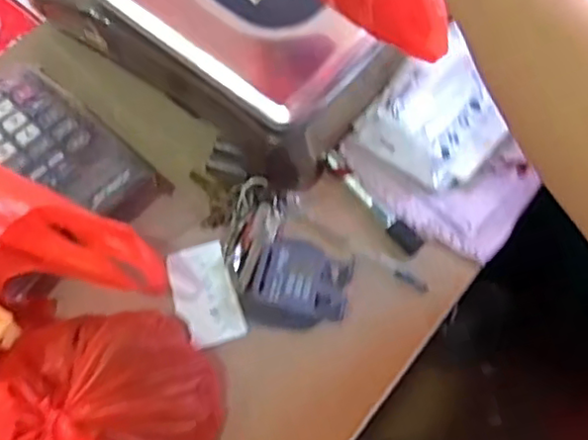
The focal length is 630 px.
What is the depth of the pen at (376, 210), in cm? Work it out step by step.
Opposite edges: (326, 156), (418, 251)
Real size across the view ~ 12.4 cm
Apparent size = sqrt((418 - 326)**2 + (251 - 156)**2) = 132 px
Depth = focal length * real size / apparent size = 630 * 12.4 / 132 = 59.2 cm
